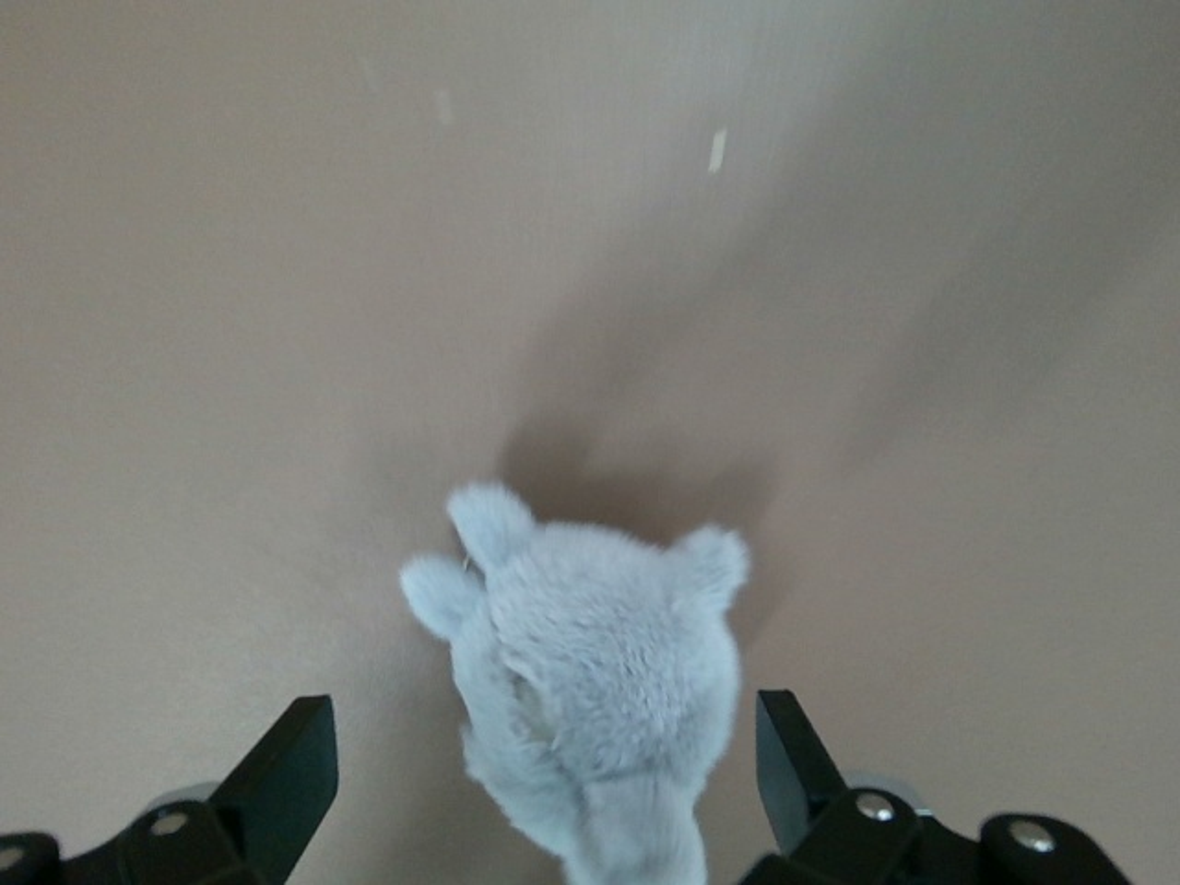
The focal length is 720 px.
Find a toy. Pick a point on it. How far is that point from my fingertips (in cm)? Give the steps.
Where the fingertips would meet: pixel (547, 705), depth ≈ 16.4 cm
Toy: pixel (594, 684), depth ≈ 16.3 cm
Forward = object depth − fingertip depth = 16.3 − 16.4 = -0.1 cm
Right of the fingertips ≈ 1.1 cm
Down from the fingertips ≈ -0.5 cm
Distance = √(forward² + right² + down²) = √((-0.1)² + 1.1² + (-0.5)²) = 1.2 cm
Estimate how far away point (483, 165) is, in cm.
22.1
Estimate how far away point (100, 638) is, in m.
0.251
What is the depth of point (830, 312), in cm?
22.7
